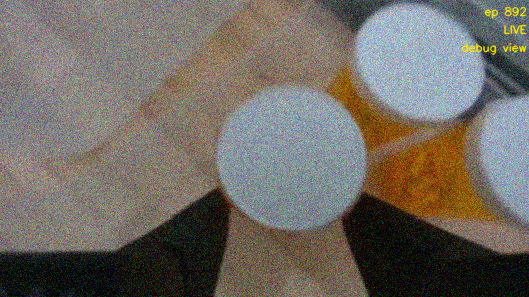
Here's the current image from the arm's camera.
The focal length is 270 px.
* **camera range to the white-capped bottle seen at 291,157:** 7.0 cm
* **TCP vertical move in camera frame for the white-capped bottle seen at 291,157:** Up
